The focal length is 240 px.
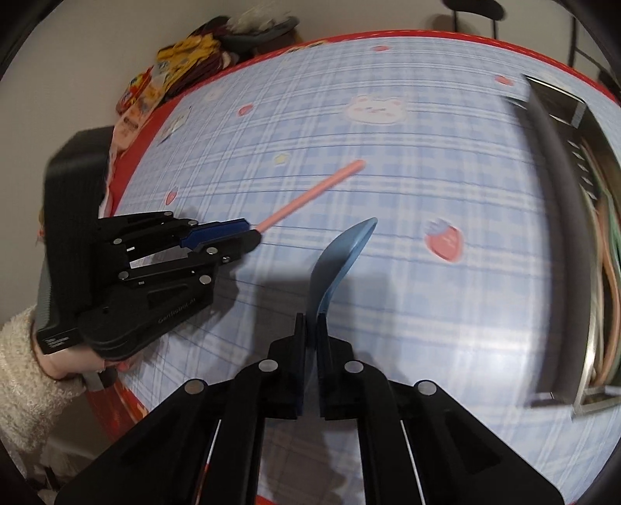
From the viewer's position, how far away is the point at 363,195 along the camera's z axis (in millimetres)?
173

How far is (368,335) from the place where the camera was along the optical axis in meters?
0.141

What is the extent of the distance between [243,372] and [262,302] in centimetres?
10.3

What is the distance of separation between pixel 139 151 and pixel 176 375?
55.1 cm

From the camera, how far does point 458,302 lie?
0.411ft

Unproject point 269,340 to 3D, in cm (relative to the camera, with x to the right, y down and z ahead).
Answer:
(-2.9, 6.0, 16.5)

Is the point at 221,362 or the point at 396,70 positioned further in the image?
the point at 396,70

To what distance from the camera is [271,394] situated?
0.232 feet

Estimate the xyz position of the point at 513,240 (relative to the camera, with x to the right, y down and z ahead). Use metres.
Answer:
(0.141, -0.012, 0.119)

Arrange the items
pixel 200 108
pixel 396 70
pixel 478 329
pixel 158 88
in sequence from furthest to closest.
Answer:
pixel 158 88
pixel 200 108
pixel 396 70
pixel 478 329

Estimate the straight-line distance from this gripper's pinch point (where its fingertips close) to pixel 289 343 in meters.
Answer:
0.032

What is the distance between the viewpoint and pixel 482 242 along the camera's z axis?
0.422 feet

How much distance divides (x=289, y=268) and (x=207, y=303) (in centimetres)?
6.8

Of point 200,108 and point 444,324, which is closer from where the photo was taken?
point 444,324

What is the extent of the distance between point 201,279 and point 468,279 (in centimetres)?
16.4

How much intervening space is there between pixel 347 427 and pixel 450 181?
0.615 feet

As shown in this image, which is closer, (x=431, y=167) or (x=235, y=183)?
(x=431, y=167)

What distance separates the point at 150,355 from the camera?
210 millimetres

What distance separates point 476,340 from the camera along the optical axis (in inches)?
4.44

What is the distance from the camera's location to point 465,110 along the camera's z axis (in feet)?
0.527

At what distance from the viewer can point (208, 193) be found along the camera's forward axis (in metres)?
0.248

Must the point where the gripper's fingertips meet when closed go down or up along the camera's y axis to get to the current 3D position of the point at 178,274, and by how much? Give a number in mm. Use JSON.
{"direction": "up", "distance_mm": 27}

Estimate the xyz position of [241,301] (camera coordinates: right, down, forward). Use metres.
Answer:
(-0.054, 0.034, 0.184)

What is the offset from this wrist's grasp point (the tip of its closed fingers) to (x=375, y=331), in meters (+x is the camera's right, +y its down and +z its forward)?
(0.041, 0.009, 0.011)

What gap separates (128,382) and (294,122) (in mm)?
387

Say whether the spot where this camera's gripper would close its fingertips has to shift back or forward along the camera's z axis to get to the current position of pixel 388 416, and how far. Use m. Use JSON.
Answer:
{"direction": "back", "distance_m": 0.075}

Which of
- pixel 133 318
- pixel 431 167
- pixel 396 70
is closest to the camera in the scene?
pixel 133 318
